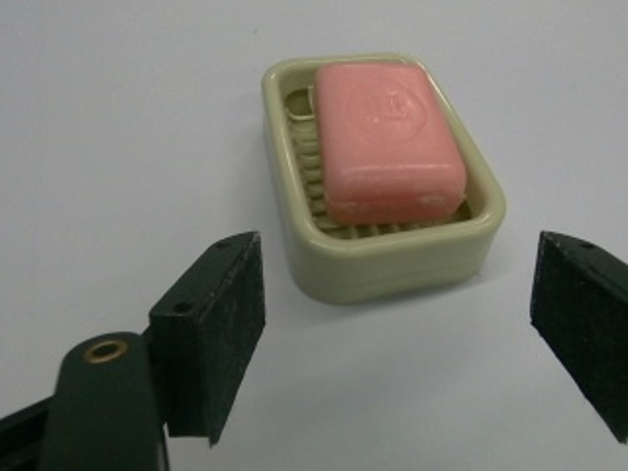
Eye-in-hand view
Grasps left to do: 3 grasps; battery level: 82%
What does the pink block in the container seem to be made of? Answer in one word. Soap
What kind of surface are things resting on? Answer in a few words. A plain, pale surface
closer one? the soap dish at (383, 265) / the point at (93, 85) the soap dish at (383, 265)
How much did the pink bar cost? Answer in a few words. Can't tell from the photo.
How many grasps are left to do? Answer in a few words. 3 grasps
In this picture, how far from the camera is the pink soap bar at (387, 140)? 16.0 centimeters
